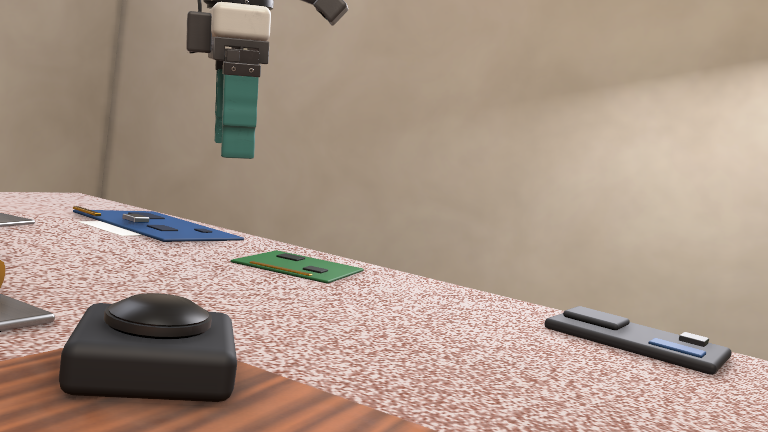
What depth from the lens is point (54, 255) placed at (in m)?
0.74

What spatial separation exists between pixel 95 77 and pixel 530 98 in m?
1.79

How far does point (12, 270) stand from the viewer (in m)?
0.65

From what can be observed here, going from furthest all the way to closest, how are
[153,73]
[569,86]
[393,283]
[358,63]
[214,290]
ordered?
[153,73] → [358,63] → [569,86] → [393,283] → [214,290]

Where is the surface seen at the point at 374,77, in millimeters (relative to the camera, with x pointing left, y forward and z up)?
(32, 2328, 461)

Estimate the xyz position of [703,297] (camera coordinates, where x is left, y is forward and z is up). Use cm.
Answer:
(-85.1, 186.5, -21.7)

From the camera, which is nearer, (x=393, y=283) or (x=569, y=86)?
(x=393, y=283)

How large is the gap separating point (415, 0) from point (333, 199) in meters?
0.71

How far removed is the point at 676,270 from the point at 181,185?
1.82 meters

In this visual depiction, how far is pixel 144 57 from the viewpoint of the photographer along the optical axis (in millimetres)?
2832

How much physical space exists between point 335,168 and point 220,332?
201.1 centimetres

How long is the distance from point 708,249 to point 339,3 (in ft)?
5.03

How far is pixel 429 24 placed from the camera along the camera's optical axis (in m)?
2.23

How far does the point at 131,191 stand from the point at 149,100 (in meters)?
0.38

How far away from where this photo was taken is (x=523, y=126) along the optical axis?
6.856 feet

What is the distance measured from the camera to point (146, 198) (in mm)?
2841

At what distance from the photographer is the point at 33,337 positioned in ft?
1.59

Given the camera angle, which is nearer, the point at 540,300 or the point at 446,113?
the point at 540,300

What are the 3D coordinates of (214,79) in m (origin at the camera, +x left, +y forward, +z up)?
(0.644, 2.659, 0.519)

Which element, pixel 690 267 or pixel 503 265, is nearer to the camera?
pixel 690 267

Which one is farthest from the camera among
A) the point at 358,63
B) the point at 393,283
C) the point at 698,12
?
the point at 358,63

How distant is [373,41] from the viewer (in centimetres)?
232.8

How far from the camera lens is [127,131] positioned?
2.89 m
